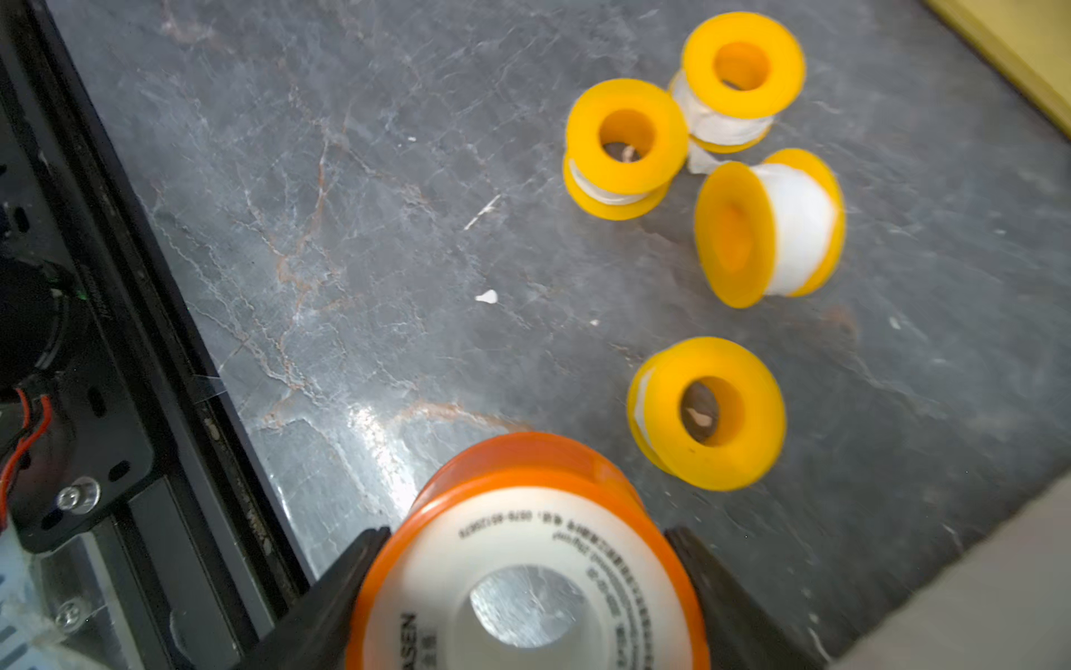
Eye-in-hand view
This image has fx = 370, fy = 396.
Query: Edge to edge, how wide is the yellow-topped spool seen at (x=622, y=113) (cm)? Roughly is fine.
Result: Approx. 6cm.
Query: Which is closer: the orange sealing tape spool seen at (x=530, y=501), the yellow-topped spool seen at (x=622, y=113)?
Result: The orange sealing tape spool.
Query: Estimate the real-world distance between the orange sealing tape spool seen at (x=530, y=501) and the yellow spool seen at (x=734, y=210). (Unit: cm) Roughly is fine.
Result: Approx. 15cm.
